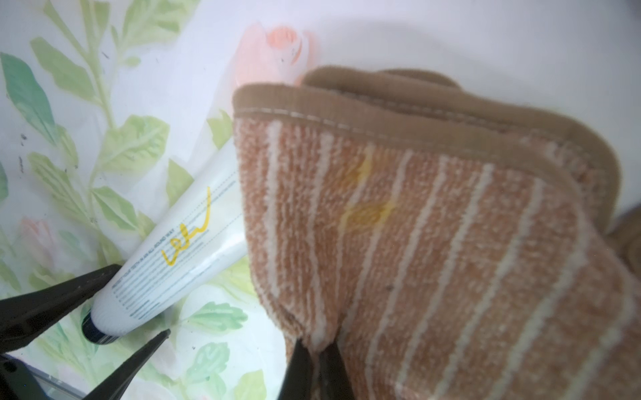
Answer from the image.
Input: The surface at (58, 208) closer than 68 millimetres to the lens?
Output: No
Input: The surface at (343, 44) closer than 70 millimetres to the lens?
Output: No
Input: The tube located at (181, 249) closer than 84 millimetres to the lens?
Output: No
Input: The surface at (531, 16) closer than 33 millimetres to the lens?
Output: No
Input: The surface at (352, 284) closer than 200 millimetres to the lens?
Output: Yes
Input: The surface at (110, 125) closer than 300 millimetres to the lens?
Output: Yes
